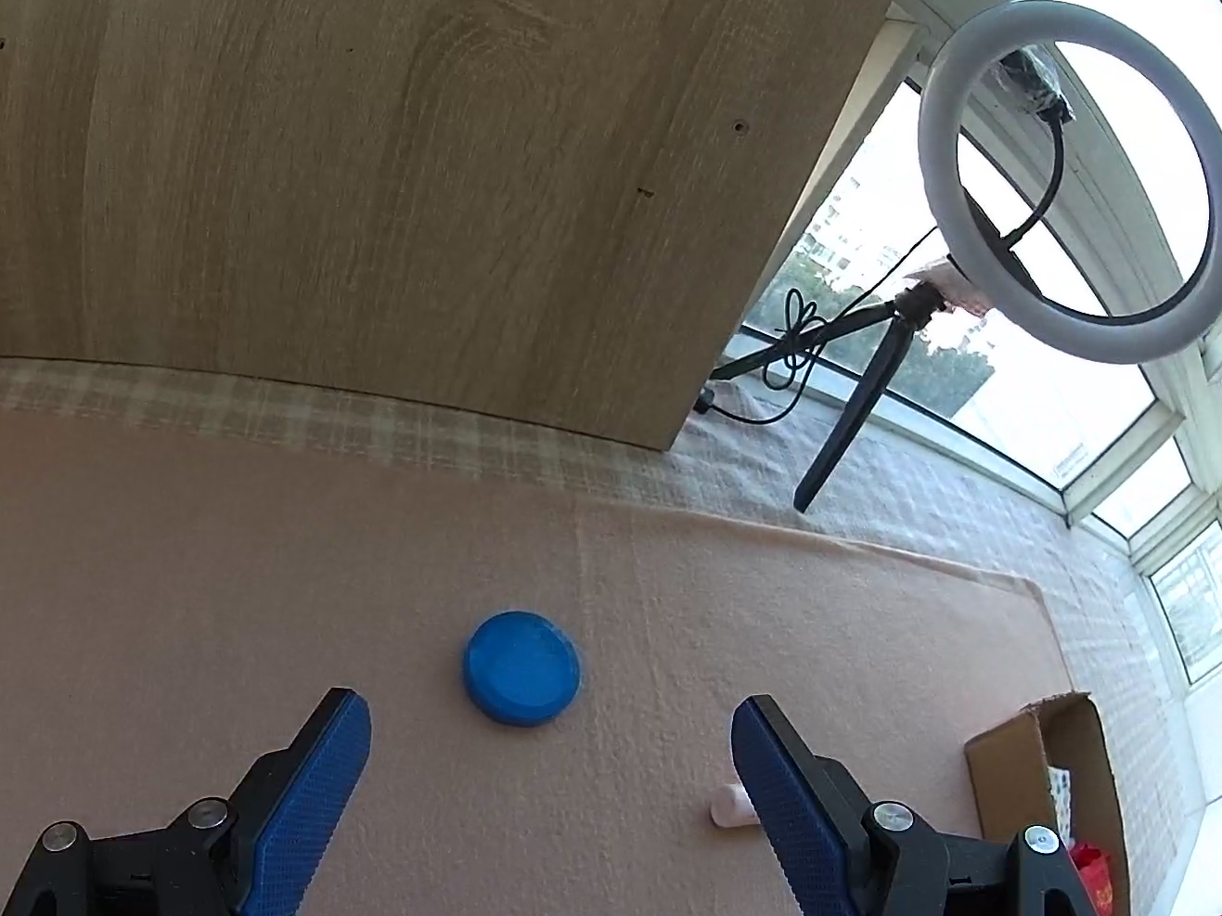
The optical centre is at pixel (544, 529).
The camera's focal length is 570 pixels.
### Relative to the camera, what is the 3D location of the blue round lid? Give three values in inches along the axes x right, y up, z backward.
[-0.5, -2.1, -9.3]

